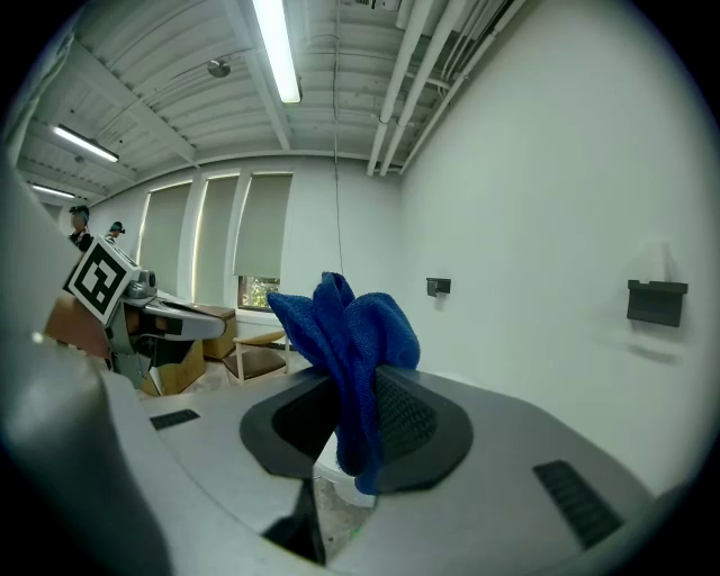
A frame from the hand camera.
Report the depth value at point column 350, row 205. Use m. 2.19 m
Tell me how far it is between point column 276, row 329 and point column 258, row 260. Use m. 1.00 m
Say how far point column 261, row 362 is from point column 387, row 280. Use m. 1.71 m
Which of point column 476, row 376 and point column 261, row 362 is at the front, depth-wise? Point column 476, row 376
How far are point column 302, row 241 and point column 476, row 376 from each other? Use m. 2.26 m
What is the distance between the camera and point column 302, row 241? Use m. 2.16 m
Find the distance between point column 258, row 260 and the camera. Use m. 2.19 m
